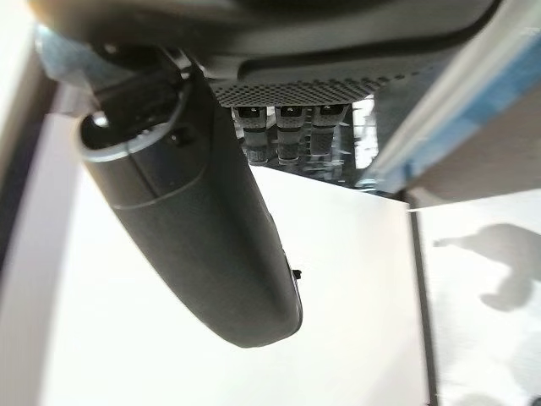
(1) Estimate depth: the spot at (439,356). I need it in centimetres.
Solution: 68.8 cm
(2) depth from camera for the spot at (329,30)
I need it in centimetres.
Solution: 4.5 cm
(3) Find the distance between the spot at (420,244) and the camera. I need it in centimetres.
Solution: 79.9 cm
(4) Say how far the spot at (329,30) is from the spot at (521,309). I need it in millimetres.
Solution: 828 mm
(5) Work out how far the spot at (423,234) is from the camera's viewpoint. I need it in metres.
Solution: 0.801 m
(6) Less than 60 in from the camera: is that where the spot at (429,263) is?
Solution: Yes
